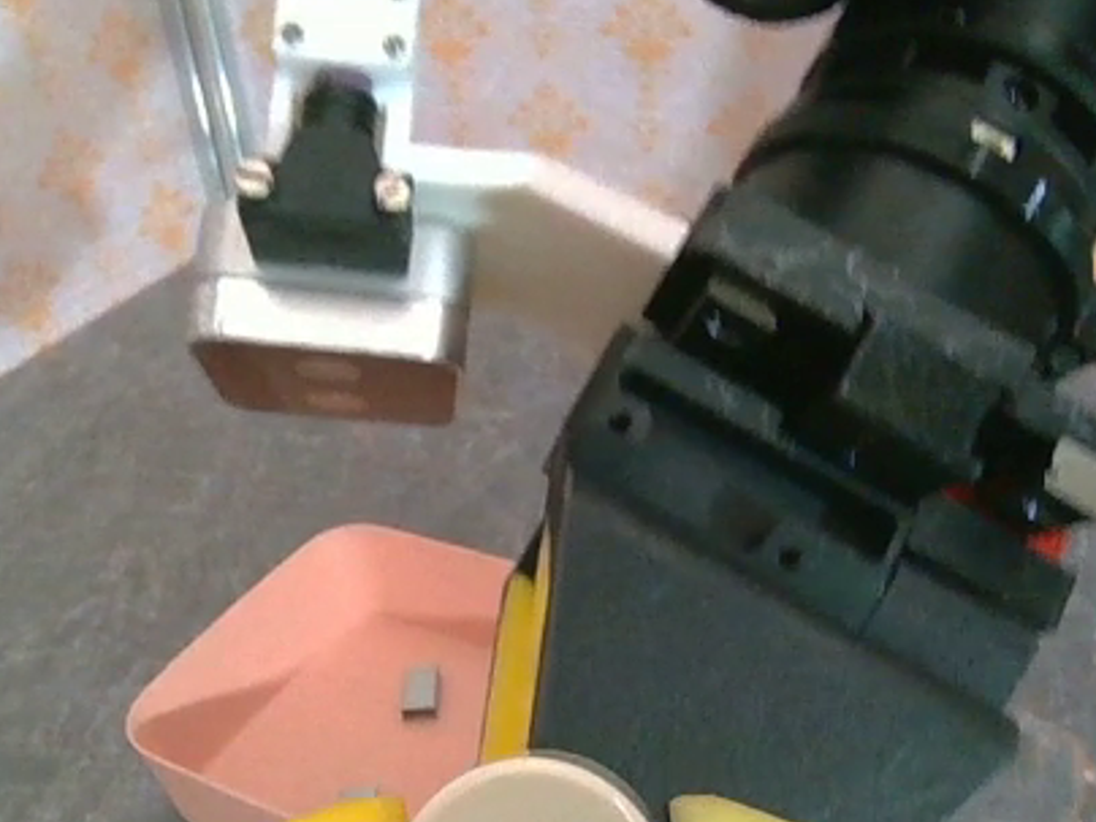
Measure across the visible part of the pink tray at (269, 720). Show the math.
True size ≈ 14.2 cm
Edges: (190, 820), (502, 560)
Apparent size = √((502 - 190)² + (820 - 560)²) = 406 px
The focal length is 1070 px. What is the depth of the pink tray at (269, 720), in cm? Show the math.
Distance = focal length × true size / apparent size = 1070 × 14.2 / 406 = 37.4 cm
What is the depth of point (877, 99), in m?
0.160
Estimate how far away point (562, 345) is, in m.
0.655
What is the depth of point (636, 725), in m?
0.117
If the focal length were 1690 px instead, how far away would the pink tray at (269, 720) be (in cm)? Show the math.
Distance = focal length × true size / apparent size = 1690 × 14.2 / 406 = 59.1 cm
